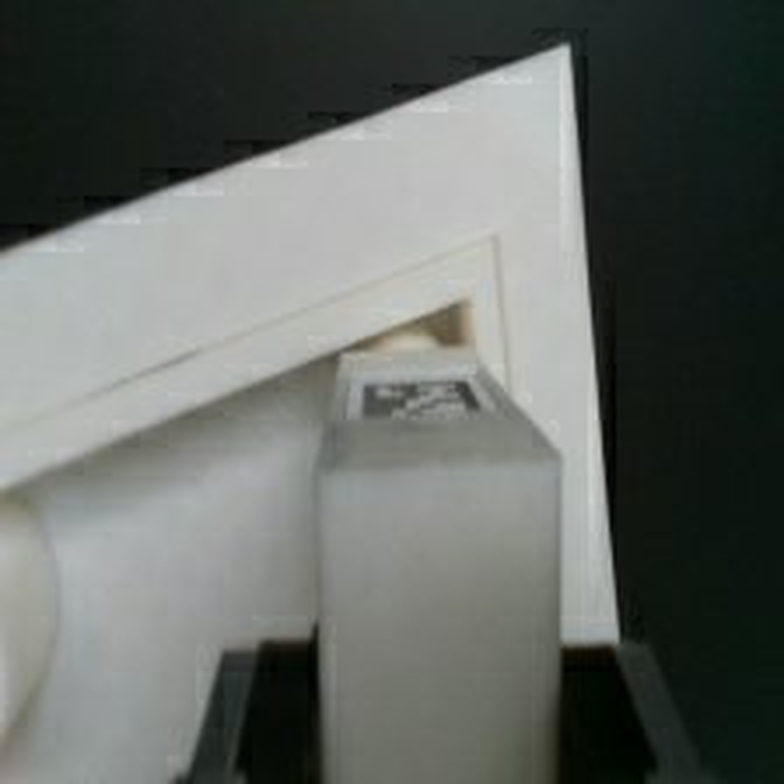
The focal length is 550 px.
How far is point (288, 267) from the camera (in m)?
0.12
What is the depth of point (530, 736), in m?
0.07
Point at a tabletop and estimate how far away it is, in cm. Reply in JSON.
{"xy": [281, 316], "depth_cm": 12.7}
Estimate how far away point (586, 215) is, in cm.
15.9
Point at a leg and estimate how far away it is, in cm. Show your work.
Pixel: (439, 544)
Endpoints: (323, 563), (558, 563)
Size in pixels = 558 − 323 = 235 px
Real size ≈ 3.0 cm
Depth = focal length × real size ÷ size in pixels = 550 × 3.0 ÷ 235 = 7.0 cm
